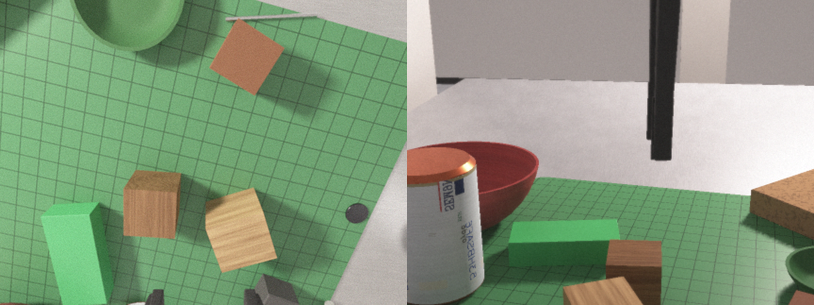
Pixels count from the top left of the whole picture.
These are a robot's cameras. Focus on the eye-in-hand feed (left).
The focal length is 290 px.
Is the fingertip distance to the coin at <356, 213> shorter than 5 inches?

Nope.

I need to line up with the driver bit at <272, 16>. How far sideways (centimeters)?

5.3 to the right

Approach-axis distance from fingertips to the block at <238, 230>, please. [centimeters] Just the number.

9.4

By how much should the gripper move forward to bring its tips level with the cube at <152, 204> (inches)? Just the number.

3.9

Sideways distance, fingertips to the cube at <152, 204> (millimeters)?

41 to the left

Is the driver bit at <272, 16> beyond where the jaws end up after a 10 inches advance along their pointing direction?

Nope.

